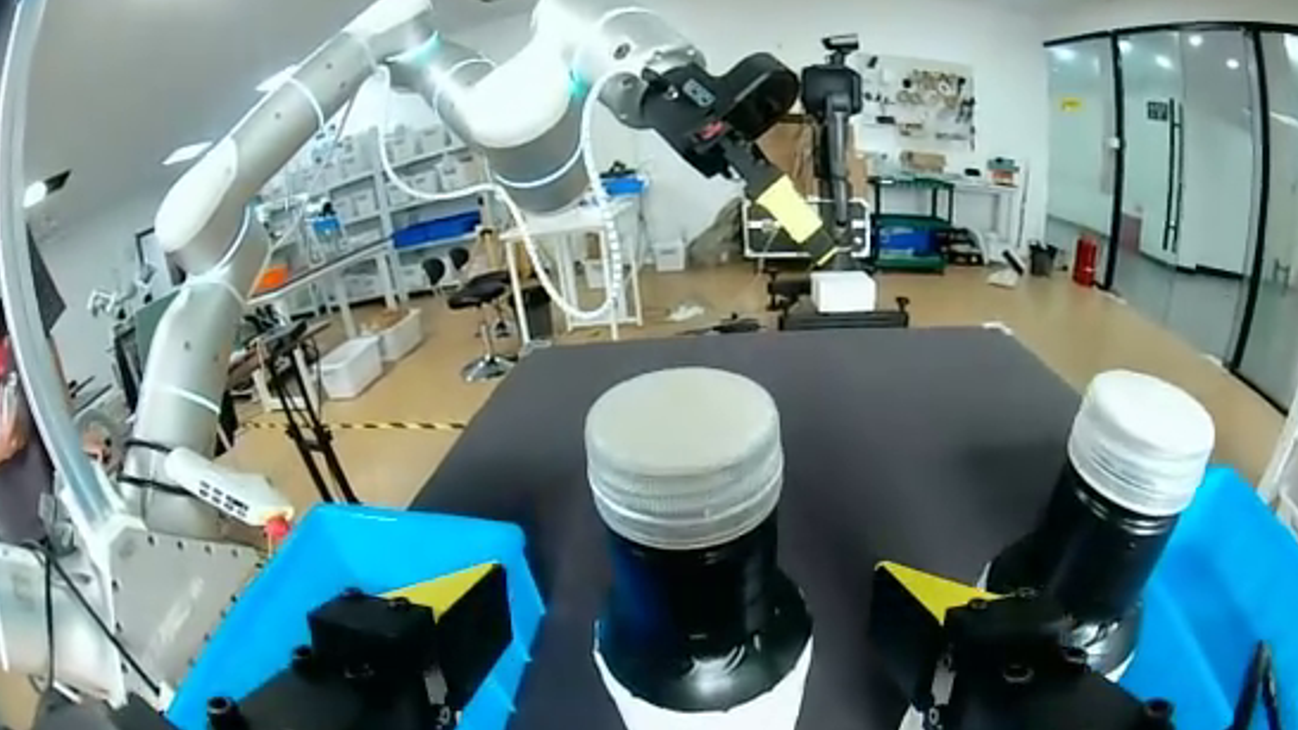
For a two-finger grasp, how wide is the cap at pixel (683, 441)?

3.6 cm

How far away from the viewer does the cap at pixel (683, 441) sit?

9.0 cm

